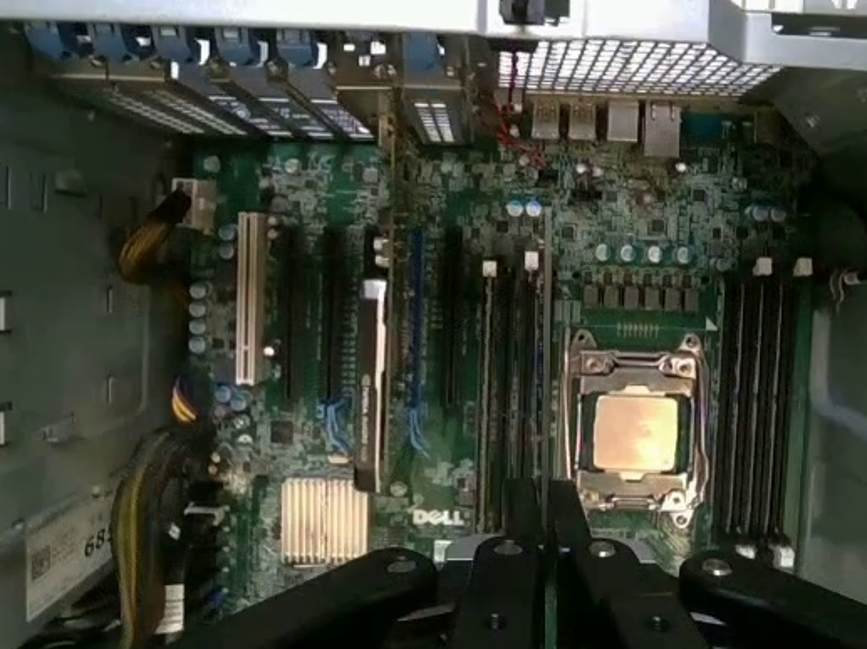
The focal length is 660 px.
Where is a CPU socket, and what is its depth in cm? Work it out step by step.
Position in the image: (638, 403)
Edge pixels: (635, 353), (635, 507)
Span in pixels = 507 − 353 = 154 px
Actual span ≈ 8.0 cm
Distance = focal length × actual span ÷ span in pixels = 660 × 8.0 ÷ 154 = 34.3 cm
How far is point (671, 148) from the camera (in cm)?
30.8
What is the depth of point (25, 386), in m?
0.23
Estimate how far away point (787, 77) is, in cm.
25.3
